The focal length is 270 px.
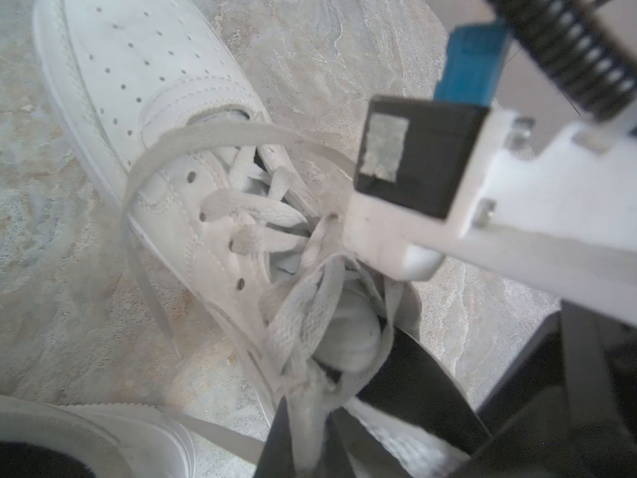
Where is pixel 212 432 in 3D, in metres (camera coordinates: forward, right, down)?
(0.180, -0.076, 0.129)

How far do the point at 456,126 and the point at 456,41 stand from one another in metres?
0.023

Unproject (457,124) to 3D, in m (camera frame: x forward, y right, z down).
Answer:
(0.067, 0.033, -0.025)

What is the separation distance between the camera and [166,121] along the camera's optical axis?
119 millimetres

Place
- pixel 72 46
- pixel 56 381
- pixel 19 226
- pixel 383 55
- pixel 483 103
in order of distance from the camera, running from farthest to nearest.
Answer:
pixel 383 55
pixel 19 226
pixel 56 381
pixel 72 46
pixel 483 103

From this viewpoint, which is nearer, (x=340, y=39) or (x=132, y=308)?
(x=132, y=308)

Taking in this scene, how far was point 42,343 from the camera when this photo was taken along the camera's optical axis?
0.175 metres

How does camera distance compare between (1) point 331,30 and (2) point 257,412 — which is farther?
(1) point 331,30

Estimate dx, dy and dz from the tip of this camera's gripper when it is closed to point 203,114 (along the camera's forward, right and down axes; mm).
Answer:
(35, -50, -110)

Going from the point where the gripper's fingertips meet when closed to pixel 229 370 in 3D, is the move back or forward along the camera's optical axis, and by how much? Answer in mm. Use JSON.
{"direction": "forward", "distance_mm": 116}

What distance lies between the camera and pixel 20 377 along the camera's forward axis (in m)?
0.165

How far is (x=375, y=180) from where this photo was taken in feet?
0.270

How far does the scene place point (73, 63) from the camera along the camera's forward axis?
4.44 inches

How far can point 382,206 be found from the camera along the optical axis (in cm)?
8.2

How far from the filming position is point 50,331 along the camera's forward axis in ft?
0.586

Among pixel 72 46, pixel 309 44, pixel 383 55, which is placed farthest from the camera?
pixel 383 55

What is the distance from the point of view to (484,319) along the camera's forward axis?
0.312 metres

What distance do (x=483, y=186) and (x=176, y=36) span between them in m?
0.148

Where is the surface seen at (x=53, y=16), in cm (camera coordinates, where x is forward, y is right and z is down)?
(11.2, -11.4, -9.0)

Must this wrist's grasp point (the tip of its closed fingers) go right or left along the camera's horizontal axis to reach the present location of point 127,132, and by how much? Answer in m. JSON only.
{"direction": "left", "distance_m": 0.078}

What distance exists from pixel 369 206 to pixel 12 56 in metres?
0.353

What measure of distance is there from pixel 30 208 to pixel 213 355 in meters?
0.180

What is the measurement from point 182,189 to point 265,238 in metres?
0.040

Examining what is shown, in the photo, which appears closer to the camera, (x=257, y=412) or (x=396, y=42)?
(x=257, y=412)

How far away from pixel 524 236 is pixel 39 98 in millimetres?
354

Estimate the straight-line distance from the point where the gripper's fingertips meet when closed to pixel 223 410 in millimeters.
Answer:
144

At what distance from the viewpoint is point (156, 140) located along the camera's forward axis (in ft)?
0.380
